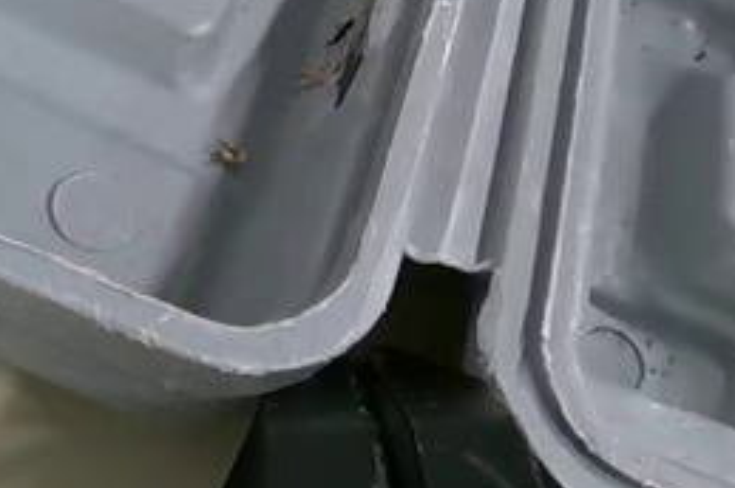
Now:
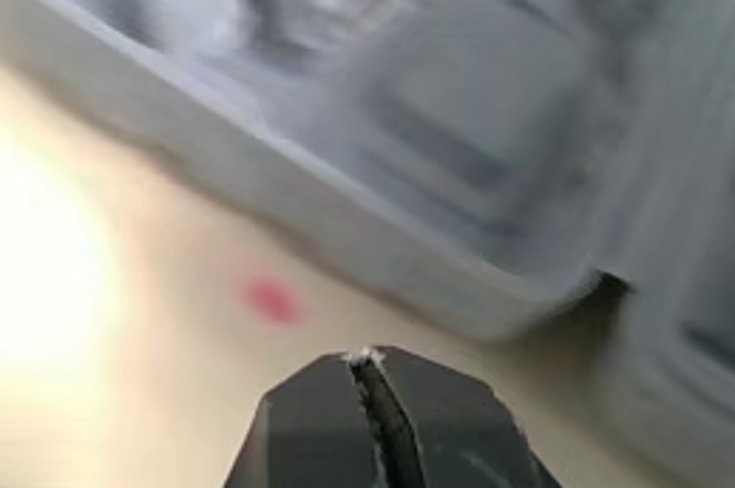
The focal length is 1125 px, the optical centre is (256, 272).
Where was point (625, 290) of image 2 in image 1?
moved
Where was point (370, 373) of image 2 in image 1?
on the gripper
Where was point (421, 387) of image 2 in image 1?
on the gripper
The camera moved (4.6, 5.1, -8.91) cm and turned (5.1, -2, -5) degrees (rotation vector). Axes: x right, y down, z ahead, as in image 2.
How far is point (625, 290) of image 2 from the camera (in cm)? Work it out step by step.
Same point in image 1: it moved, so can't triangulate
Estimated depth ≈ 18.5 cm
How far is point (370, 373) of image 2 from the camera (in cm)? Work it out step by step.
Same point in image 1: it moves with the camera, so can't triangulate
Estimated depth ≈ 9.0 cm
